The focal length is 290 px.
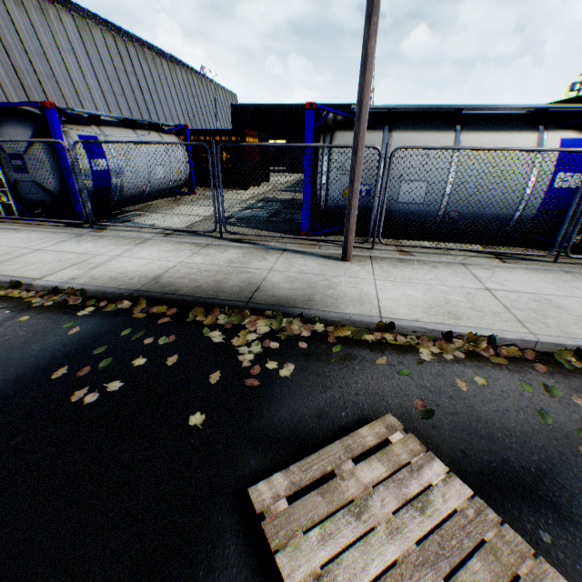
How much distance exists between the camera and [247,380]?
312 cm

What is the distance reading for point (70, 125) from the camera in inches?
320

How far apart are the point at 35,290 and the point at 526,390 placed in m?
7.09

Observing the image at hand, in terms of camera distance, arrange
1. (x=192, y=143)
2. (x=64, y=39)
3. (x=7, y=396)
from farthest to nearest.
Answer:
(x=64, y=39) → (x=192, y=143) → (x=7, y=396)

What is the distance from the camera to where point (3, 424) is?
8.50ft

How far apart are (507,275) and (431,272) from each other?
1398 millimetres

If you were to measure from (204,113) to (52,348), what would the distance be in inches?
1876

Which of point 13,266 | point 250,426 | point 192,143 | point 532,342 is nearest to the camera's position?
point 250,426

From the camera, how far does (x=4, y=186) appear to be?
862 centimetres

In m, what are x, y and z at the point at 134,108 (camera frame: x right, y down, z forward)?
(-15.31, -17.80, 28.41)

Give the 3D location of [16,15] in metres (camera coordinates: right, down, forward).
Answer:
(-17.84, -17.90, 18.94)

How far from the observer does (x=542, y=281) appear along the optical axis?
208 inches

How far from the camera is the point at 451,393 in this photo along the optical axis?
3.03 m

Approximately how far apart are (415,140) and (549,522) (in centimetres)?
679

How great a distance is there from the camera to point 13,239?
6.98 m

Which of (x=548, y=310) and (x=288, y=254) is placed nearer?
(x=548, y=310)

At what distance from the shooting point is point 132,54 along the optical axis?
28984 millimetres

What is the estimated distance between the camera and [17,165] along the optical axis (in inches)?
316

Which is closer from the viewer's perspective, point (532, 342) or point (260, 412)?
point (260, 412)

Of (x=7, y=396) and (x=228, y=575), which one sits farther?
(x=7, y=396)

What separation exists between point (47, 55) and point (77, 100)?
9.33ft

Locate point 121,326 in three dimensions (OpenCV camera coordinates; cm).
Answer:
(-236, 49, 405)

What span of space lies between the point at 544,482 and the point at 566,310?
3.19 meters
